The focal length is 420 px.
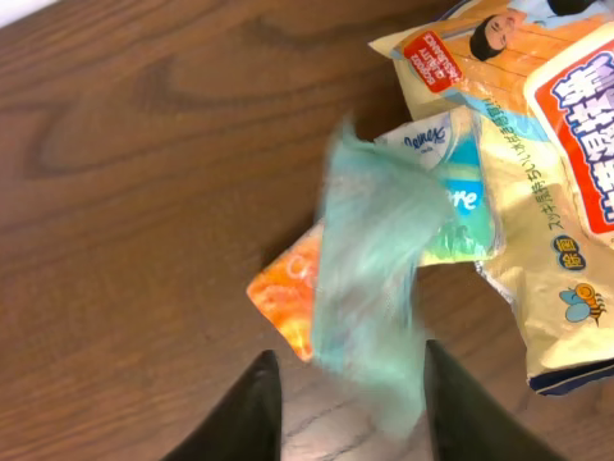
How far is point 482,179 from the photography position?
193 mm

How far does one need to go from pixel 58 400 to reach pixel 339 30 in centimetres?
30.0

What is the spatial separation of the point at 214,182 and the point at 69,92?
0.117 metres

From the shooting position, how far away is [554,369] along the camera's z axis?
0.573ft

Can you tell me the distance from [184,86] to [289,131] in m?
0.075

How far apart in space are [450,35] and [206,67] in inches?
5.89

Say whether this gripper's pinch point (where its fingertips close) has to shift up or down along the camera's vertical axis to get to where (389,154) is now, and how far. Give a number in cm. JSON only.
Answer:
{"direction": "up", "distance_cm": 7.2}

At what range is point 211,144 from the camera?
0.266 metres

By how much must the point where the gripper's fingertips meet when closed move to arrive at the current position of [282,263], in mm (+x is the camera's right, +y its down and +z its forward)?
(-21, -16, 138)

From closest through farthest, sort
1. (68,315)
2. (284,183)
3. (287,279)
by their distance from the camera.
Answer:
1. (287,279)
2. (284,183)
3. (68,315)

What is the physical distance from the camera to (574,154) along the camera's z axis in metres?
0.186

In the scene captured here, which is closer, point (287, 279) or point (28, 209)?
point (287, 279)

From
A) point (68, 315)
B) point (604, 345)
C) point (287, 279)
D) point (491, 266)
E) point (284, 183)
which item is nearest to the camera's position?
point (604, 345)

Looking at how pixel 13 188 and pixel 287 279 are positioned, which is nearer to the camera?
pixel 287 279

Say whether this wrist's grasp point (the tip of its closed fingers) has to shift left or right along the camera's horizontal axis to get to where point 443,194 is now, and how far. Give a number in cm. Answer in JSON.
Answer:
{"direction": "right", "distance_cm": 5.8}

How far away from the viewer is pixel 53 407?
28.7 centimetres

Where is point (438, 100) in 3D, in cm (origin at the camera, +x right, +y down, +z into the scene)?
(6.9, -6.8, 21.1)

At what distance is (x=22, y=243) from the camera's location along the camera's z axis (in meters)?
0.291

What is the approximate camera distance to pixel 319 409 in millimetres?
251

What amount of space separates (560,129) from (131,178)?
25.0cm

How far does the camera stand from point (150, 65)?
0.898 ft

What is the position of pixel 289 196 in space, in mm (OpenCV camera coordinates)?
(-10, -21, 256)

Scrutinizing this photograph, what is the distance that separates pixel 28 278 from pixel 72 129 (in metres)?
0.103

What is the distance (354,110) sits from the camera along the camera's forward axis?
0.248 metres

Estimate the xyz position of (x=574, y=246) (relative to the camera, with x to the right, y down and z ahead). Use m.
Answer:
(0.128, 0.008, 0.187)

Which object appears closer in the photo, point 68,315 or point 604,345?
point 604,345

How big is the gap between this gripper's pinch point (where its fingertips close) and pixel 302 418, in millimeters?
178
